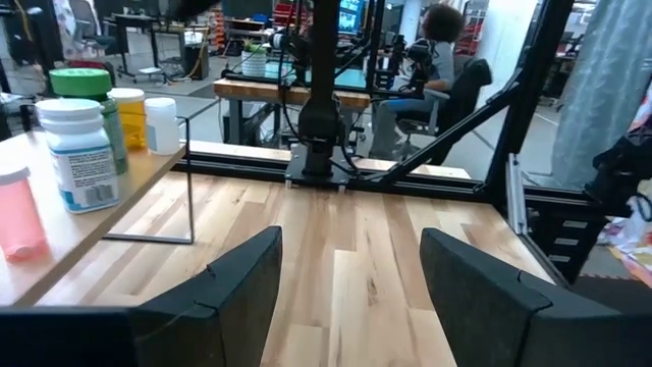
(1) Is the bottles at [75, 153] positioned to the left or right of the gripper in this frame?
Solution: Left.
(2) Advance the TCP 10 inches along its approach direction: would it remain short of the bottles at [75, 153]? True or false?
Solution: False.
